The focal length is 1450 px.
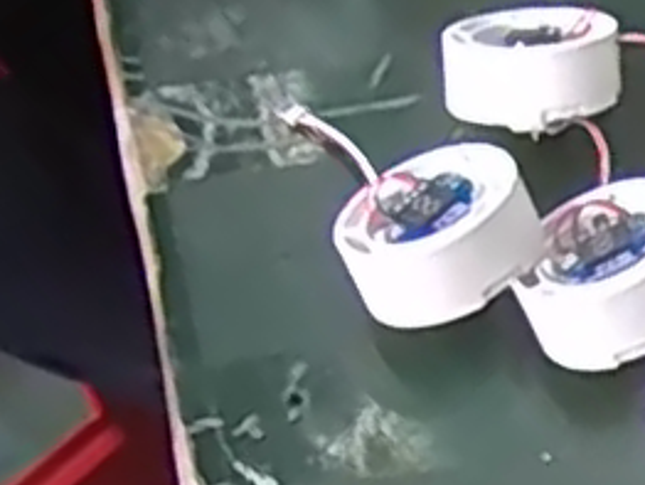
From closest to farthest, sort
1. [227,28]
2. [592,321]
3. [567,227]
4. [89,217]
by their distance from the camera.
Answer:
1. [592,321]
2. [567,227]
3. [227,28]
4. [89,217]

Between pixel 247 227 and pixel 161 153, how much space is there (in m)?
0.052

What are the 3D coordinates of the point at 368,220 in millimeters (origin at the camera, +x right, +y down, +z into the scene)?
(13, -6, 411)

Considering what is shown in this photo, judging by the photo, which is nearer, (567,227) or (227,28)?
(567,227)

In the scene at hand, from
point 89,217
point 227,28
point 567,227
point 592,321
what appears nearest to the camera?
point 592,321

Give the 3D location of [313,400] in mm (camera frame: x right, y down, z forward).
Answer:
(-2, 44, 402)

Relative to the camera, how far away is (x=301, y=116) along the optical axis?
48.0 cm

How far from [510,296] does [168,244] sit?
110 mm

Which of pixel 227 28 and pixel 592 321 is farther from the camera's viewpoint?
pixel 227 28

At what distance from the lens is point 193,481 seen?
0.385 m

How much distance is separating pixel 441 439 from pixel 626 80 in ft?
0.455

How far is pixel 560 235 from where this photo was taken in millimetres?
404

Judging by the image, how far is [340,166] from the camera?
45.3cm

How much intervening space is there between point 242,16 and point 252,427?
0.602 ft

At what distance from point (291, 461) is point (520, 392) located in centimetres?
6.6

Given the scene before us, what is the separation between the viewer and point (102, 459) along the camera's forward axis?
1.136 meters

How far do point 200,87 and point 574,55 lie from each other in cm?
13.4

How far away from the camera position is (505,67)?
0.445 metres

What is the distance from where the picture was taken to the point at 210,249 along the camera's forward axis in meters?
0.441

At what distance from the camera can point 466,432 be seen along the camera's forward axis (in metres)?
0.395

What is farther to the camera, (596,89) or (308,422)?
(596,89)

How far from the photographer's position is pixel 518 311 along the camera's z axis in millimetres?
404

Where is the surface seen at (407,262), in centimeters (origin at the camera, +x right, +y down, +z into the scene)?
(2.3, 0.5, 39.1)
